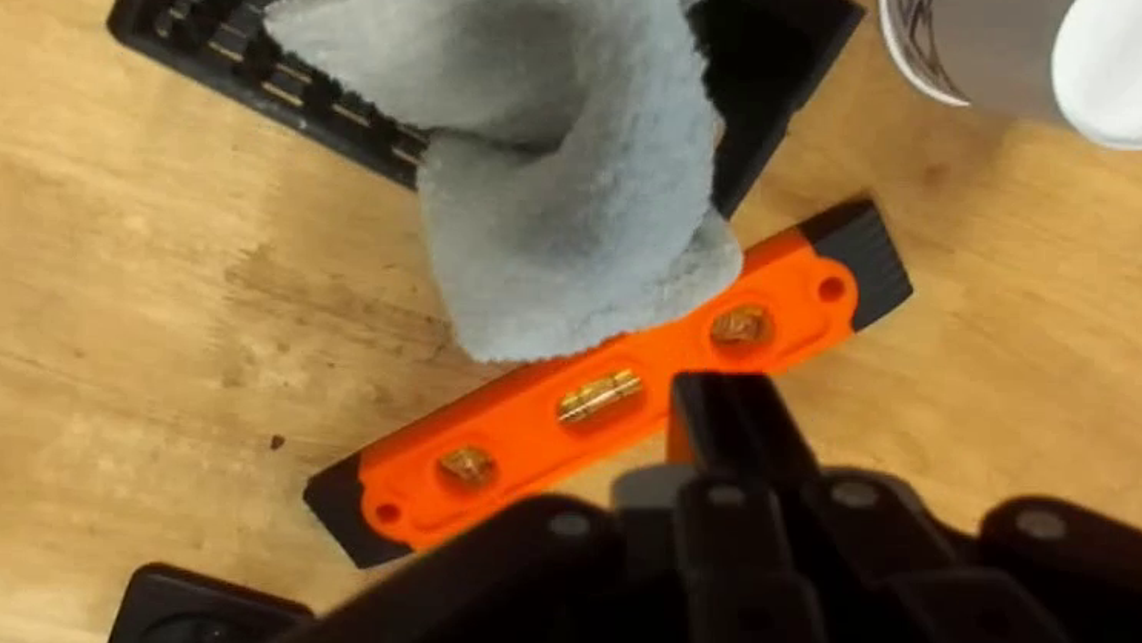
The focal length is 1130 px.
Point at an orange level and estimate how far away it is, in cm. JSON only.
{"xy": [567, 411], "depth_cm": 41.0}
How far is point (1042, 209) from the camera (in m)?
0.396
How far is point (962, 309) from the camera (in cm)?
41.1
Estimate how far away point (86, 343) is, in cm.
39.8
